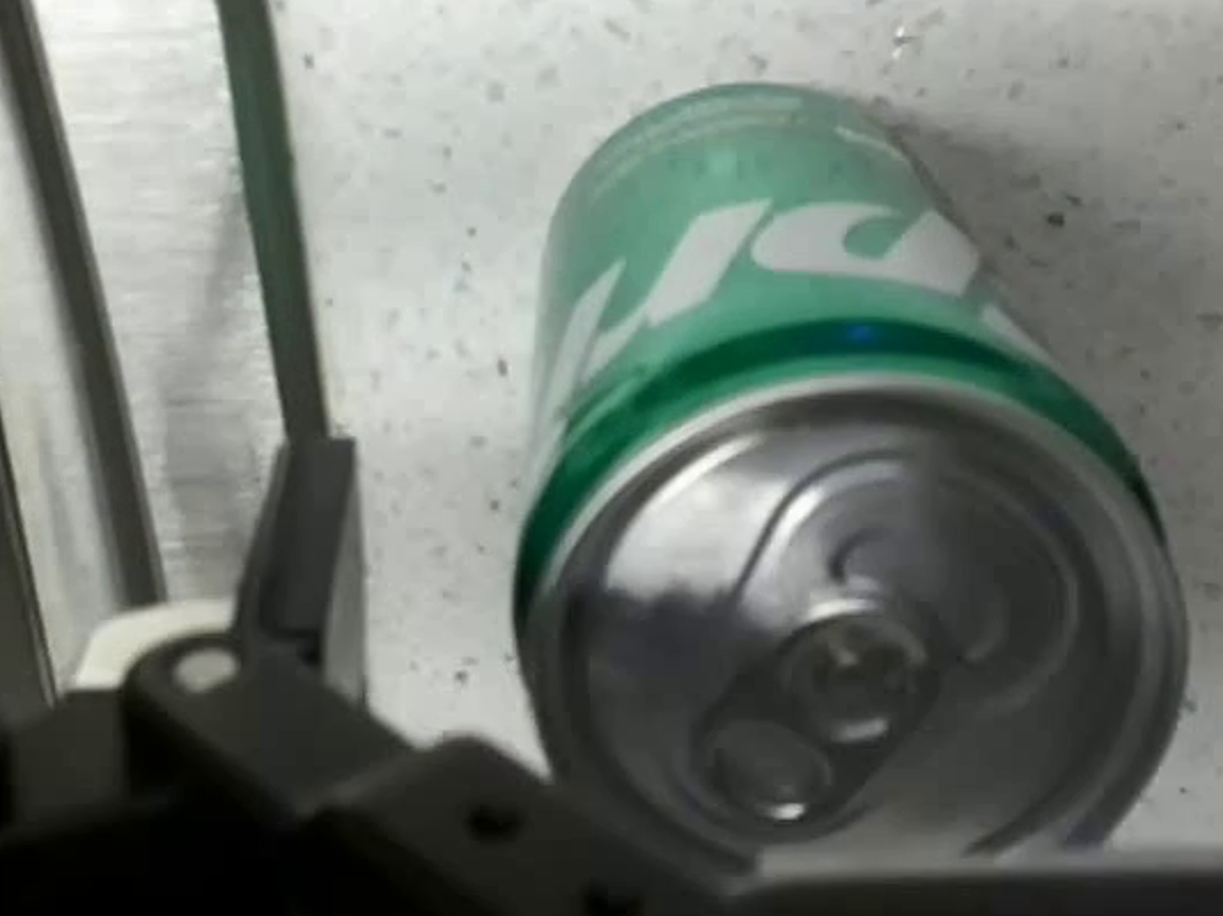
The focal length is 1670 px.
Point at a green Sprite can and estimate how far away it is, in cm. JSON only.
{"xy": [852, 598], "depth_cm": 13.4}
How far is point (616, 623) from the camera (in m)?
0.137
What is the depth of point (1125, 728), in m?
0.138
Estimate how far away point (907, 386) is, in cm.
13.3
